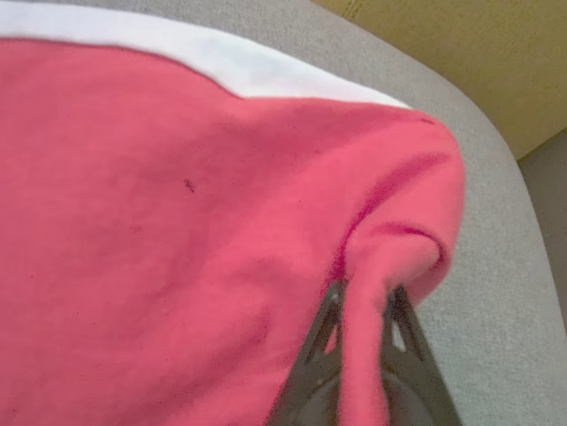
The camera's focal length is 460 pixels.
The z-distance from the camera to the spot at pixel (86, 299) is 0.14 metres.
The z-distance from the camera to the spot at pixel (97, 210) is 0.16 metres.
The z-distance from the camera to the spot at pixel (498, 309) is 0.22 metres.
The z-distance from the camera to the spot at pixel (506, 5) is 0.35 metres.
The z-distance from the camera to the spot at pixel (39, 115) is 0.17 metres.
The z-distance from the camera to the spot at pixel (67, 272) is 0.15 metres.
